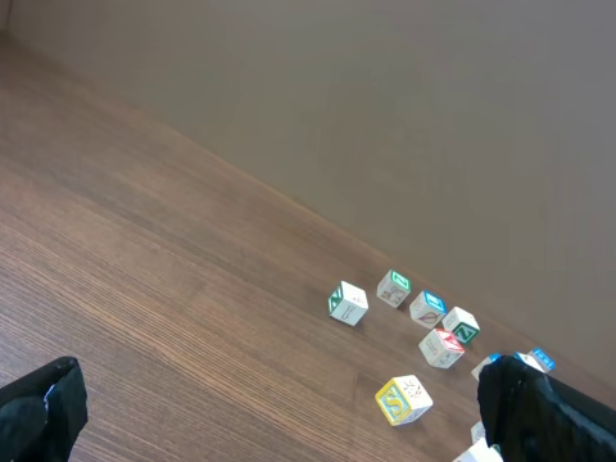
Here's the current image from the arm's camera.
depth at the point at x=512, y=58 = 521 millimeters
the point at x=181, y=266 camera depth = 378 millimeters
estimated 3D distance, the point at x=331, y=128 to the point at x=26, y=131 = 371 millimeters
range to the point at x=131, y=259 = 350 millimeters
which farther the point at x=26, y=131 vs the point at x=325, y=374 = the point at x=26, y=131
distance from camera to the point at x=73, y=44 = 598 millimeters
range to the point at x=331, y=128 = 590 millimeters
